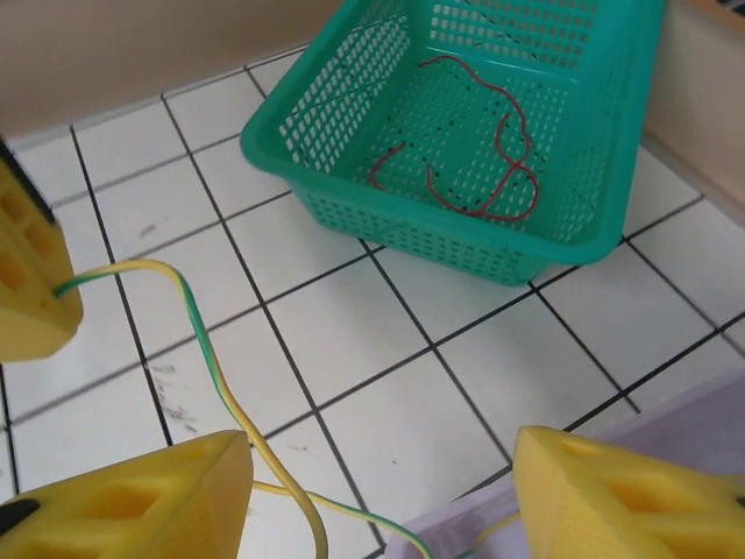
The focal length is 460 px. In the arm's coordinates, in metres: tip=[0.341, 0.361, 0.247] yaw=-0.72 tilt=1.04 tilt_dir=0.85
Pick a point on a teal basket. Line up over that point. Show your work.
Teal basket: pixel (357, 98)
Where the gripper would land: (379, 542)
Error right in the picture ≈ -0.016 m
Error up in the picture ≈ 0.374 m
Picture right, in the arm's axes = (cos(yaw), sin(yaw)) = (cos(-0.72), sin(-0.72)) = (0.752, -0.659)
Picture up, in the arm's axes = (-sin(yaw), cos(yaw)) = (0.659, 0.752)
Move = error right × picture right + error up × picture up = -0.016 × (0.752, -0.659) + 0.374 × (0.659, 0.752) = (0.234, 0.292) m
Target = tip + move = (0.341, 0.361) + (0.234, 0.292) = (0.575, 0.653) m
Distance to move = √(0.234² + 0.292²) = 0.374 m
Lined up to begin with (within 0.02 m)? 0.374 ≥ 0.02, so no
